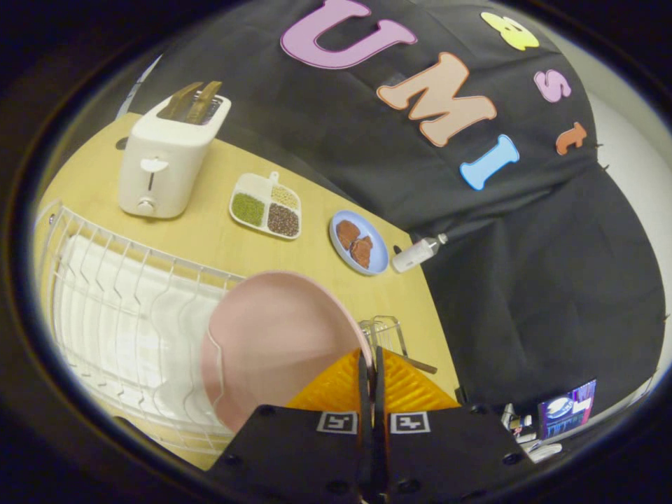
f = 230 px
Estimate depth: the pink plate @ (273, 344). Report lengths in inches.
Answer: It's about 8.1 inches away.
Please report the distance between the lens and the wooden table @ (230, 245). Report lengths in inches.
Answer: Close to 15.5 inches.
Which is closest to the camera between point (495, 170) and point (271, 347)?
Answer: I'd say point (271, 347).
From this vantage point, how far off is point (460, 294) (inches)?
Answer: 42.7 inches.
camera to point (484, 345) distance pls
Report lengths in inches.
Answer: 35.3 inches.
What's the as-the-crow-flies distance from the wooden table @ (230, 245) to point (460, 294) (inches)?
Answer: roughly 44.8 inches
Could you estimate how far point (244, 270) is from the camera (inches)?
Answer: It's about 15.2 inches away.
